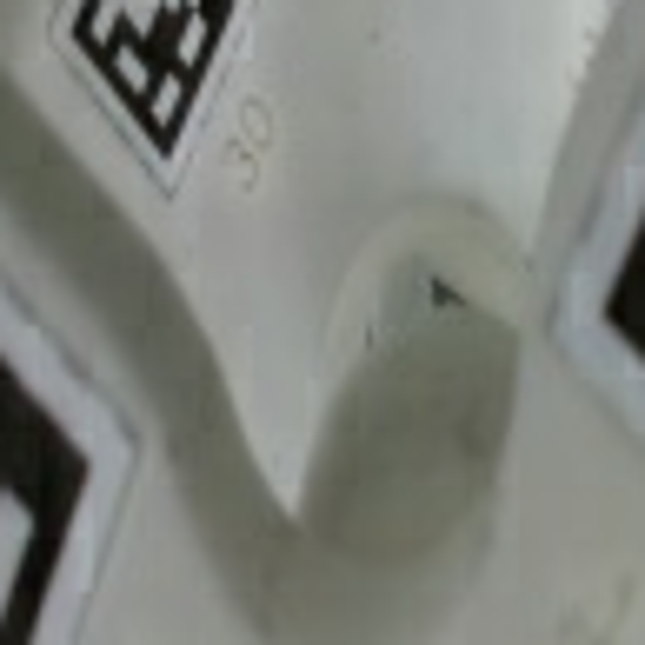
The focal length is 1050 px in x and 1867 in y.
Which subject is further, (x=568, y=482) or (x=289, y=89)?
(x=289, y=89)

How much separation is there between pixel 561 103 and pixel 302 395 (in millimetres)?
54

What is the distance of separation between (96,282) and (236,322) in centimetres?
10.8

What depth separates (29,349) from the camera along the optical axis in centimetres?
7.9

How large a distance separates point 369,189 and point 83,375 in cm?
11.0

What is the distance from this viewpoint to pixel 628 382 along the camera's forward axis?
0.196 ft

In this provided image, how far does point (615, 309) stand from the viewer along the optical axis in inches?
2.34

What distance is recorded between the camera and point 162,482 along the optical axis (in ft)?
0.25

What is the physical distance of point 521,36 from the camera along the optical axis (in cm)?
17.9

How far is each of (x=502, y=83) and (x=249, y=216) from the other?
46 millimetres

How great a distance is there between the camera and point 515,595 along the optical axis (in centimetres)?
6.4

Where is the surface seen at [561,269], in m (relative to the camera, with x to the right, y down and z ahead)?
(0.014, -0.002, 0.060)

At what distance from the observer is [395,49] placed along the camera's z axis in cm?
18.1

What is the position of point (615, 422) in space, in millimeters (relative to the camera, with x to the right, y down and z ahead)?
(17, 3, 60)

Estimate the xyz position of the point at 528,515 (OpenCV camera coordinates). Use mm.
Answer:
(12, 7, 63)

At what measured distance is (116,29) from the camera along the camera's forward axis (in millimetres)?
185

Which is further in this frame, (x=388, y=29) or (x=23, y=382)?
(x=388, y=29)

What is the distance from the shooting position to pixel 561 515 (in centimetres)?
6.2

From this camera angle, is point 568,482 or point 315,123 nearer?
point 568,482

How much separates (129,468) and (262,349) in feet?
0.36

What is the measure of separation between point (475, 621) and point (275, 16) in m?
0.12
